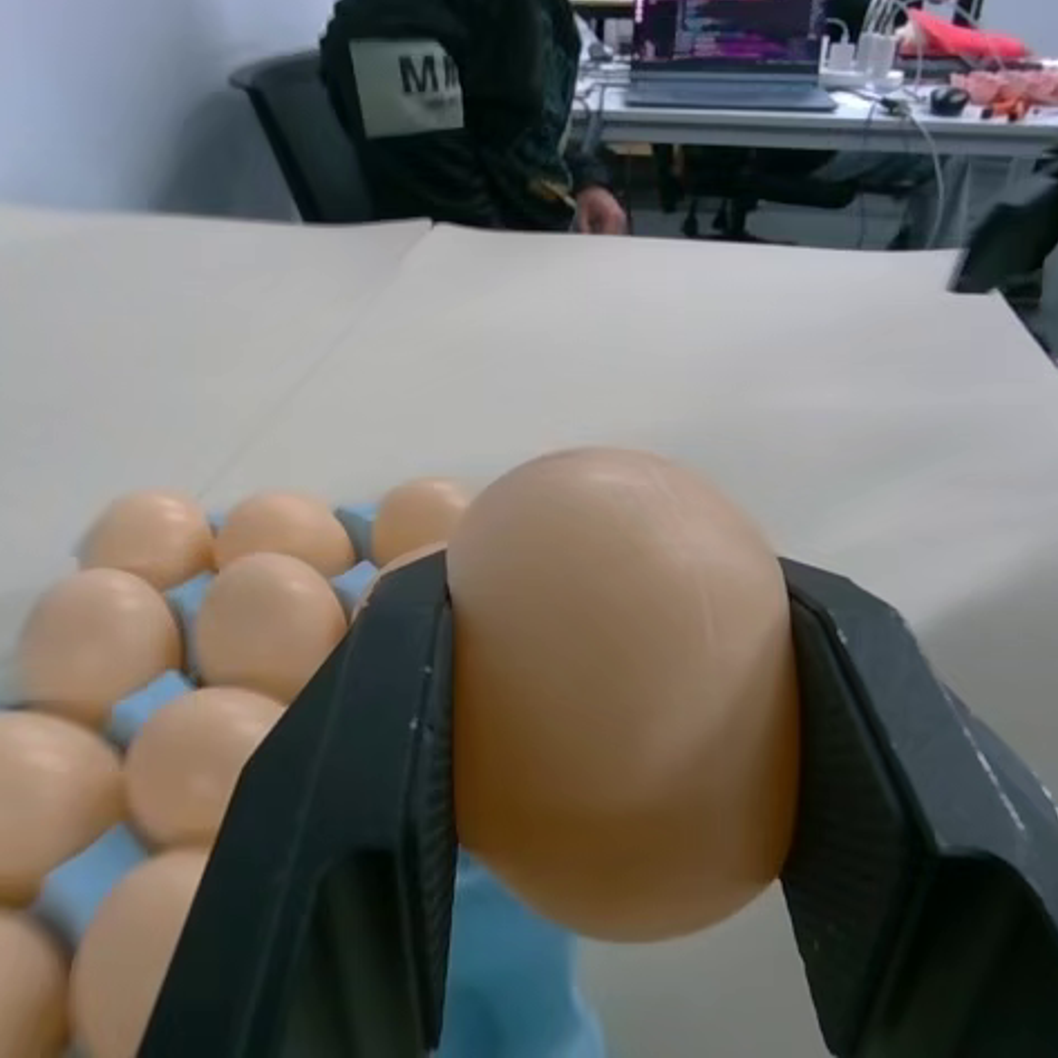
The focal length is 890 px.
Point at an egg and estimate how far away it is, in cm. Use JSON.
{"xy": [627, 705], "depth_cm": 7.6}
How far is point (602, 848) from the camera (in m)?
0.08
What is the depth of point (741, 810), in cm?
7.7
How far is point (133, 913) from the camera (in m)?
0.16
